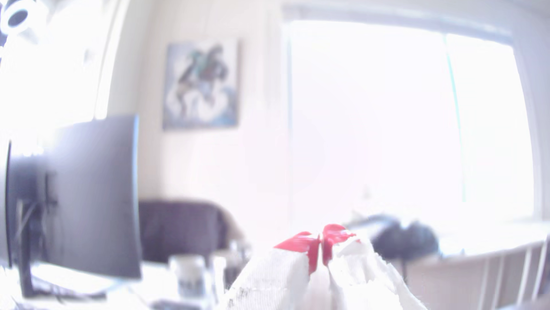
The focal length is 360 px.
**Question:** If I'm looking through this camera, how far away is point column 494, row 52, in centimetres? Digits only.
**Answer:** 108.8

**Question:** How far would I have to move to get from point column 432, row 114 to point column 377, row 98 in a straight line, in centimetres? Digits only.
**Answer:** 19.7

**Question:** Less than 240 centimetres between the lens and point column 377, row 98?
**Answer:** Yes

